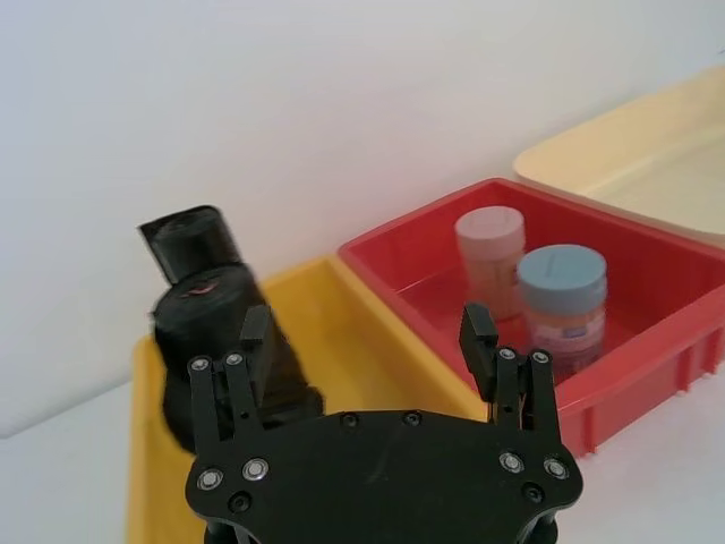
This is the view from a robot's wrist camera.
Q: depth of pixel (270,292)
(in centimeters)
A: 38.9 cm
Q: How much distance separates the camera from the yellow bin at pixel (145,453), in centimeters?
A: 27.1 cm
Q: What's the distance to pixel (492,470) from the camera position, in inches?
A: 4.1 in
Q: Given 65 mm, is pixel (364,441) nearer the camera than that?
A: no
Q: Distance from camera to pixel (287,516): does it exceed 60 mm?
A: yes
